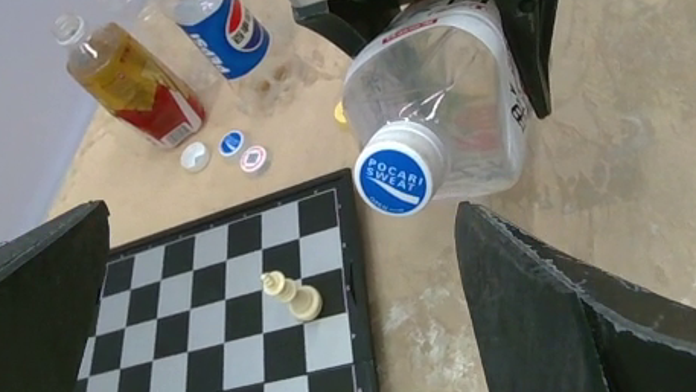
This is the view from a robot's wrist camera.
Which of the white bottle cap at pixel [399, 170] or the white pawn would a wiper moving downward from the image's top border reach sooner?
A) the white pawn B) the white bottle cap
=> B
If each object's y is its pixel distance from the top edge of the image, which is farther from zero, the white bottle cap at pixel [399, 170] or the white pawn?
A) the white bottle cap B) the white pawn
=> B
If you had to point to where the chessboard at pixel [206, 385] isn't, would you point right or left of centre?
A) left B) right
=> B
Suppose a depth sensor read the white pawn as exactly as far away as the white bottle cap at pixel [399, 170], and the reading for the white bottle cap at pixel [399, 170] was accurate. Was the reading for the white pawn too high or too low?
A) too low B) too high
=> A
